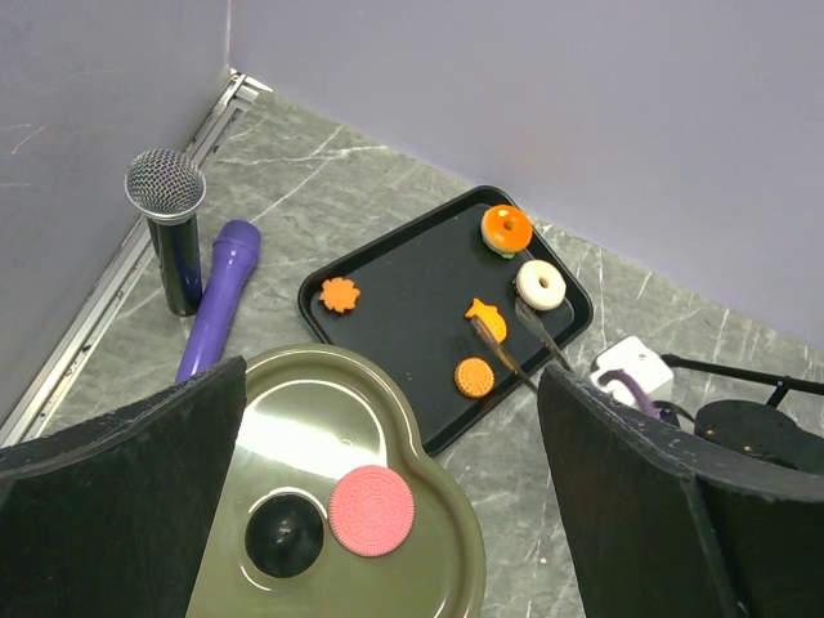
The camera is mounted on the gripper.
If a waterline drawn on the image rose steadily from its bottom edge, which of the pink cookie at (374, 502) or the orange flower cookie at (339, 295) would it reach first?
the pink cookie
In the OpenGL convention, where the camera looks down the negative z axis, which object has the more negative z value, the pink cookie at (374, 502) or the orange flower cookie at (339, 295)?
the orange flower cookie
